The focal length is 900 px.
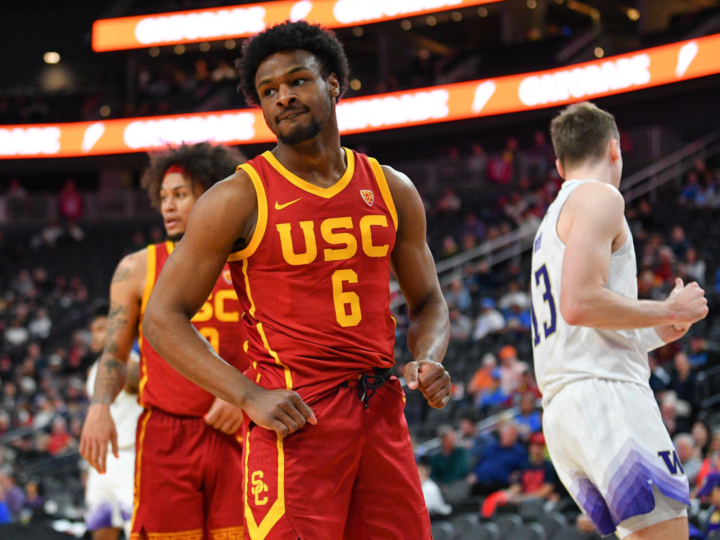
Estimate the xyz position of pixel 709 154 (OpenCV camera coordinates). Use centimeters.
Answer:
(744, -245, 1913)

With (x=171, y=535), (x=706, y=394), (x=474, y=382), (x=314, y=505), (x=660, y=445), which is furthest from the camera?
(x=474, y=382)

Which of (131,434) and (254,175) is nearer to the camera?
(254,175)

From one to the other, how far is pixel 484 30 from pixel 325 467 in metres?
26.8

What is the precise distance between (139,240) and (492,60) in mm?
10877

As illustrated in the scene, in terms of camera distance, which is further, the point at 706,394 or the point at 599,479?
the point at 706,394

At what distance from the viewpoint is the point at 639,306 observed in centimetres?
329

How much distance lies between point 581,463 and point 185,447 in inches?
69.9

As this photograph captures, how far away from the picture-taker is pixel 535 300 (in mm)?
3720

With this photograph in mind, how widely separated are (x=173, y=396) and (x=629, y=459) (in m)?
2.05

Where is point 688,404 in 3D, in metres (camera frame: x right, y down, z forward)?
(3.46, 1.41, 9.48)

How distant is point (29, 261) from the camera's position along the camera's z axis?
25892 mm

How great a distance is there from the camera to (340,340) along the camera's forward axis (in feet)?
9.13

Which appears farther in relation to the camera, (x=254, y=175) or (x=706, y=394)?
(x=706, y=394)

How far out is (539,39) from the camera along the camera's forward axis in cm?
2460

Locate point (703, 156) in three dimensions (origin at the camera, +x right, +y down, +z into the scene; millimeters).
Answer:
(7294, -2404, 19104)

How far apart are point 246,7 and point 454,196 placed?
9.45 m

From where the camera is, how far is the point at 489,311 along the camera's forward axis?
1414 centimetres

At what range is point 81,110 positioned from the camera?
2970 centimetres

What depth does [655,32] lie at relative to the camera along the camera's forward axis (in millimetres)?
22650

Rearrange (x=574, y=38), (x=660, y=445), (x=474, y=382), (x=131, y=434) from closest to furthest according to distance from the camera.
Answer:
(x=660, y=445) → (x=131, y=434) → (x=474, y=382) → (x=574, y=38)

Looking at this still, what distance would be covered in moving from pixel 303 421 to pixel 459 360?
11222 millimetres

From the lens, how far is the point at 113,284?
4.46 meters
